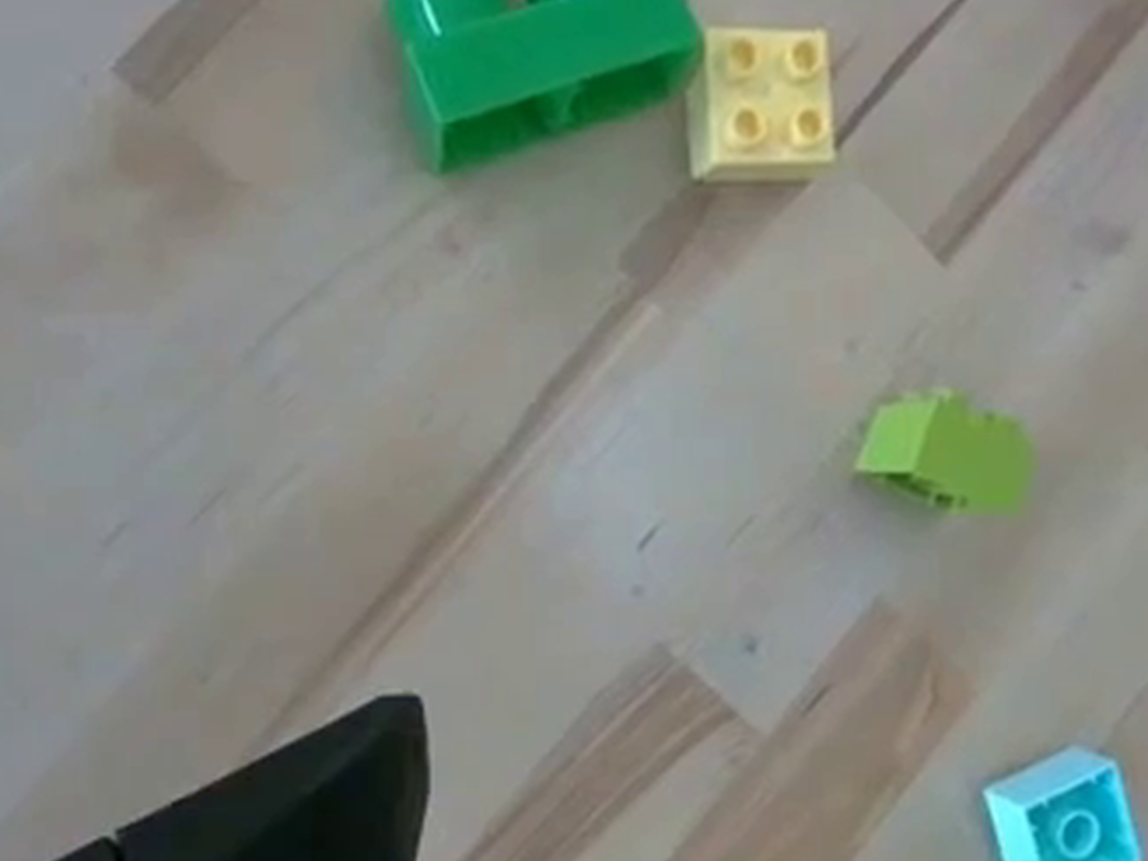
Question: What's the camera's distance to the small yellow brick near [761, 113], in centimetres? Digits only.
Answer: 26.8

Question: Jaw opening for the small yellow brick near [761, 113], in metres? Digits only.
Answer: 0.034

